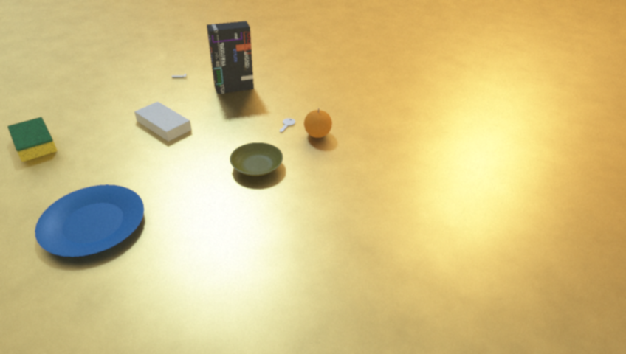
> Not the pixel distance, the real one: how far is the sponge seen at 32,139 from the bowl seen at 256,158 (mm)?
446 mm
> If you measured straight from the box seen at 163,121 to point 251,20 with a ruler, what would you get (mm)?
677 mm
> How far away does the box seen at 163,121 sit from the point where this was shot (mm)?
971 mm
